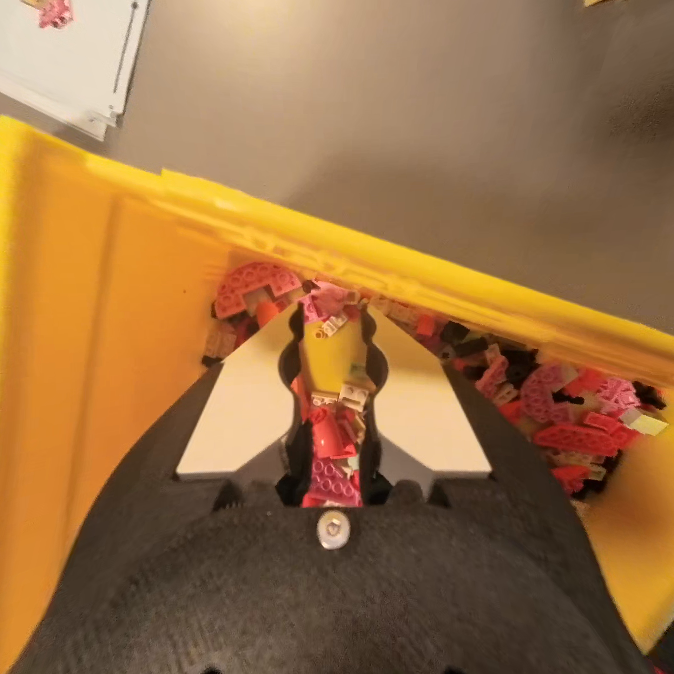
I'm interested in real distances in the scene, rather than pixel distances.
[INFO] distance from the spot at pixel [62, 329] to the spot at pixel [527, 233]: 8.1 inches
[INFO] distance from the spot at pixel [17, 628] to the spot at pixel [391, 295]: 7.1 inches
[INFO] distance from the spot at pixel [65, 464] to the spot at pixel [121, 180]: 4.0 inches
